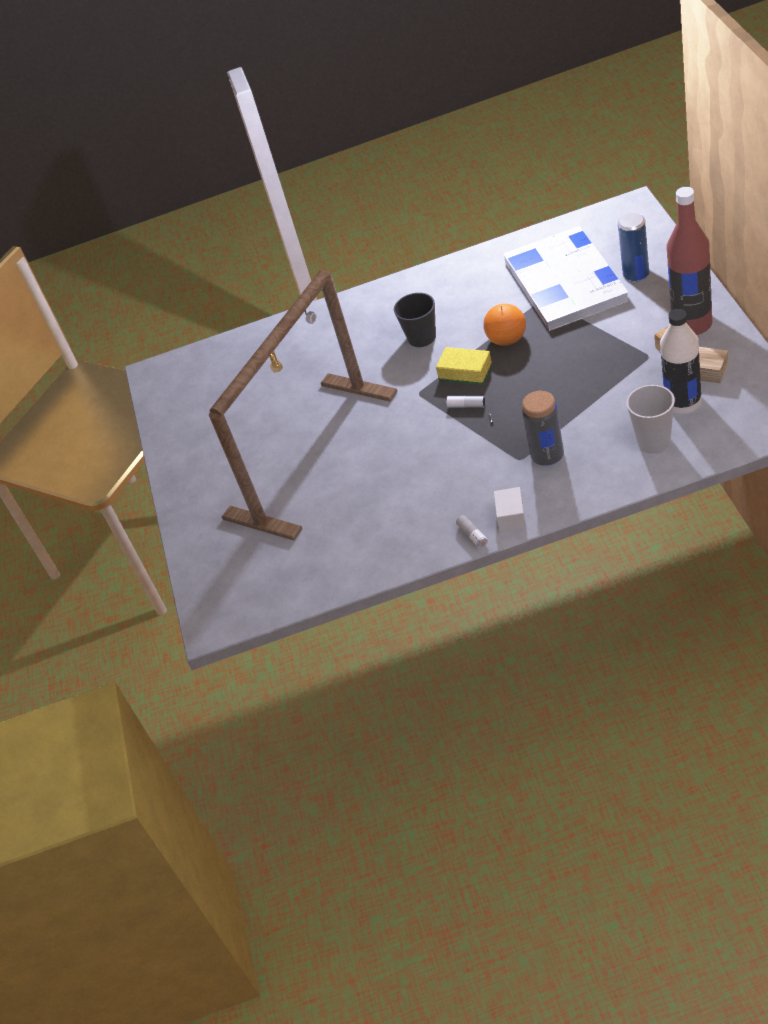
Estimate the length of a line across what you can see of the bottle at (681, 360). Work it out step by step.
True size ≈ 6.3 cm
Endpoints: (662, 362), (699, 360)
Apparent size = sqrt((699 - 662)^2 + (362 - 360)^2) = 37 px
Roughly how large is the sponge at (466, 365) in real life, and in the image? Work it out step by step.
True size ≈ 10.2 cm
Endpoints: (437, 363), (490, 368)
Apparent size = sqrt((490 - 437)^2 + (368 - 363)^2) = 53 px
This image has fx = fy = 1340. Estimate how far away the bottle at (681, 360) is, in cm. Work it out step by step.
Distance = focal length * true size / apparent size = 1340 * 6.3 / 37 = 228.2 cm
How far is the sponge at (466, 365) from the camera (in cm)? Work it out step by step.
Distance = focal length * true size / apparent size = 1340 * 10.2 / 53 = 257.9 cm
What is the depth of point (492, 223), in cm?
443.5
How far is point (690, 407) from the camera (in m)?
2.408
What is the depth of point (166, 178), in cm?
479.0
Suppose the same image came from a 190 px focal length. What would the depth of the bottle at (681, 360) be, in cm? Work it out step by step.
Distance = focal length * true size / apparent size = 190 * 6.3 / 37 = 32.4 cm
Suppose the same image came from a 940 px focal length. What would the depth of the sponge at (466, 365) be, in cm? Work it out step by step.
Distance = focal length * true size / apparent size = 940 * 10.2 / 53 = 180.9 cm
